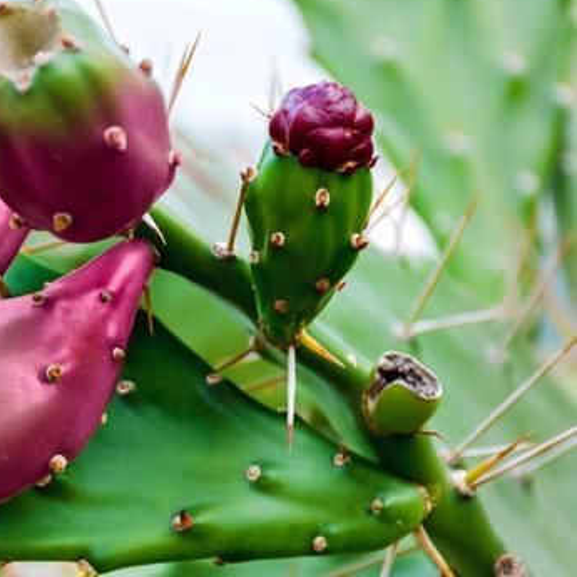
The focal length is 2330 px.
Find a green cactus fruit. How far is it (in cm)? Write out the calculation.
Position in the image: (308, 206)
Endpoints: (281, 343), (331, 86)
Size in the image = sqrt((331 - 281)**2 + (343 - 86)**2) = 262 px
True size ~ 5.2 cm
Distance from the camera = focal length * true size / size in the image = 2330 * 5.2 / 262 = 46.2 cm
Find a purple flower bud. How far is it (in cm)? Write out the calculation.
Position in the image: (325, 127)
Endpoints: (276, 111), (373, 148)
Size in the image = sqrt((373 - 276)**2 + (148 - 111)**2) = 104 px
True size ~ 2.0 cm
Distance from the camera = focal length * true size / size in the image = 2330 * 2.0 / 104 = 44.8 cm
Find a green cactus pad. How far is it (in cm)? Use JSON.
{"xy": [134, 482], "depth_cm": 49.8}
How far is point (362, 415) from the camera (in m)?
0.510
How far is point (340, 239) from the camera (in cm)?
46.3
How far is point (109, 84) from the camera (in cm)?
43.1
